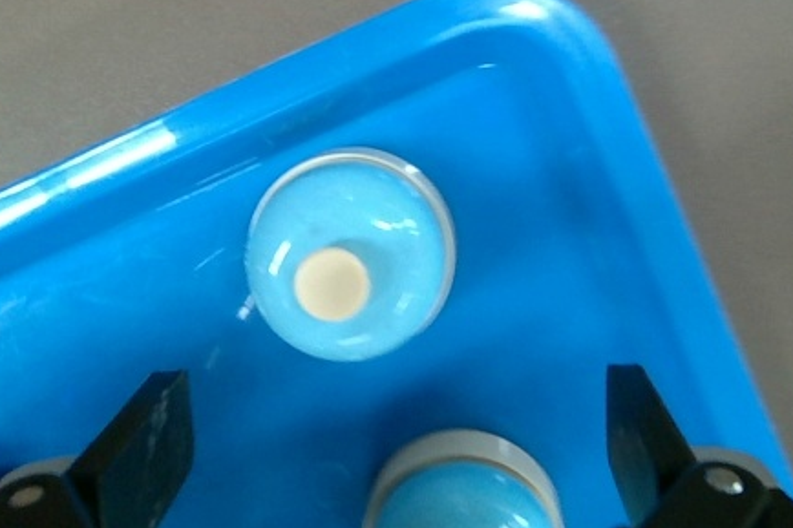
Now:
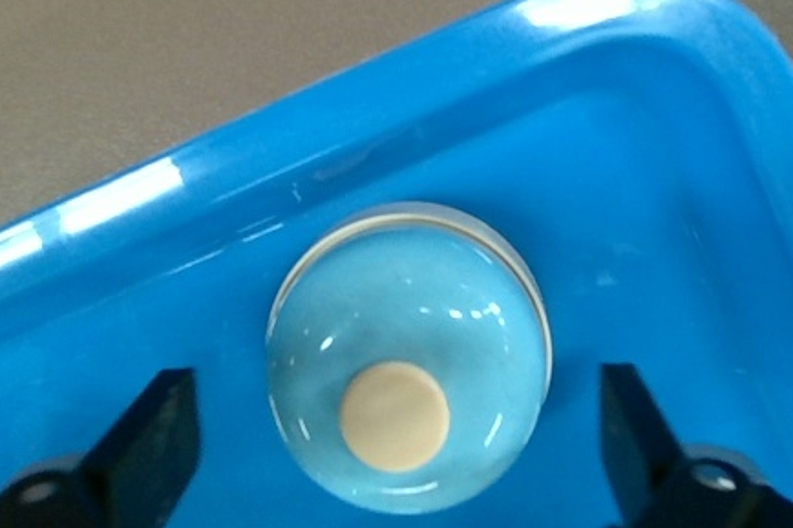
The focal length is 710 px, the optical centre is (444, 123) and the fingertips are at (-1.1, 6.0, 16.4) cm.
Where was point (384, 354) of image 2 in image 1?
[326, 244]
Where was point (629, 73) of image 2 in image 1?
[511, 53]
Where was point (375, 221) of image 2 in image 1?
[324, 159]
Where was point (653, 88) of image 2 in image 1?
[528, 65]
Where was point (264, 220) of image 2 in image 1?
[245, 161]
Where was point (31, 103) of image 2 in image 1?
[74, 76]
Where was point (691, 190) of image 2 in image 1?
[556, 148]
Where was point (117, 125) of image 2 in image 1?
[138, 92]
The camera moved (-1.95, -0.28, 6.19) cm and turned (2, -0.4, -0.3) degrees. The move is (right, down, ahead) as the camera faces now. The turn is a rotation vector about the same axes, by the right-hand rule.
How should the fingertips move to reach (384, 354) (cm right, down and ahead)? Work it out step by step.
Match in image 1: (326, 244)
Lens distortion: small
Without the rotation = (326, 244) rotated by (-2, 0.4, 0.3) degrees = (330, 269)
Shift in y = 269 − 354 = -85 px
Pixels from centre = 269 − 123 = 146 px
Depth = (focal length × move down − pixels from centre × move ahead) ÷ shift = (710 × (-0.28) − 146 × 6.19) ÷ (-85) = (-198.8 − 903.74) ÷ (-85) = -1102.54 ÷ (-85) = 13.0 cm
Right of the camera = (x − centre x) × depth ÷ focal length = (384 − 444) × 13.0 ÷ 710 = -1.1 cm
Down from the camera = (y − centre y) × depth ÷ focal length = (354 − 123) × 13.0 ÷ 710 = 4.2 cm
Offset = (right, down, depth) − fingertips = (-1.1, 4.2, 13.0) − (-1.1, 6.0, 16.4) = (0.0, -1.8, -3.4) cm
Would the fingertips close on that exact spot? no
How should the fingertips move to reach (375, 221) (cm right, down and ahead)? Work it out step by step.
Match in image 1: (324, 159)
Lens distortion: small
Without the rotation = (324, 159) rotated by (-2, 0.4, 0.3) degrees = (329, 183)
Shift in x = 329 − 375 = -46 px
Pixels from centre = 329 − 444 = -115 px
Depth = (focal length × move right − pixels from centre × move ahead) ÷ shift = (710 × (-1.95) − (-115) × 6.19) ÷ (-46) = (-1384.5 − (-711.85)) ÷ (-46) = -672.65 ÷ (-46) = 14.6 cm
Right of the camera = (x − centre x) × depth ÷ focal length = (375 − 444) × 14.6 ÷ 710 = -1.4 cm
Down from the camera = (y − centre y) × depth ÷ focal length = (221 − 123) × 14.6 ÷ 710 = 2.0 cm
Offset = (right, down, depth) − fingertips = (-1.4, 2.0, 14.6) − (-1.1, 6.0, 16.4) = (-0.3, -4.0, -1.8) cm
Would the fingertips close on that exact spot? no
